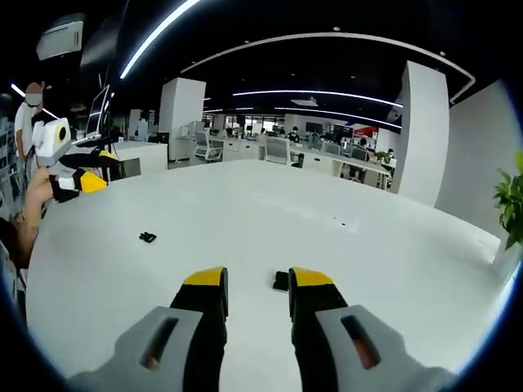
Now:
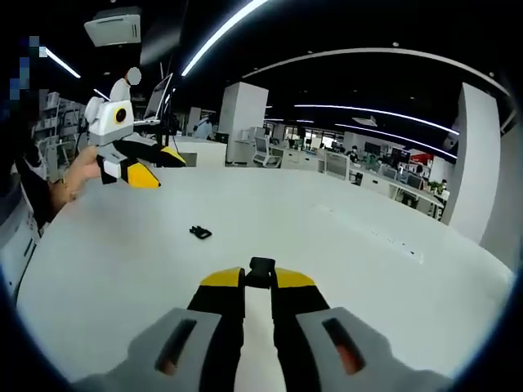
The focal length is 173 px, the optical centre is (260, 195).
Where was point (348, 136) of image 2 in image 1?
[289, 118]
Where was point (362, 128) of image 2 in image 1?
[302, 109]
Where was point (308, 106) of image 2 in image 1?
[246, 94]
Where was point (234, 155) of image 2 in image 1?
[176, 153]
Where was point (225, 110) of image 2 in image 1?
[164, 108]
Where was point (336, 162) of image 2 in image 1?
[277, 145]
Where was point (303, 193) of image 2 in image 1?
[238, 184]
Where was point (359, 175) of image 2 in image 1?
[301, 155]
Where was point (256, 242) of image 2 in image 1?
[193, 237]
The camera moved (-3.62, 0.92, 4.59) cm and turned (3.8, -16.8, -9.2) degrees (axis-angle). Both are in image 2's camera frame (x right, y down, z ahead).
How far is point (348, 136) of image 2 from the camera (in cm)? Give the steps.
Match in image 1: (289, 118)
Lens distortion: too large to triangulate
Depth by eye ≈ 456.4 cm
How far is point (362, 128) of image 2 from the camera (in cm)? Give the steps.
Match in image 1: (302, 109)
Lens distortion: too large to triangulate
Depth by eye ≈ 424.0 cm
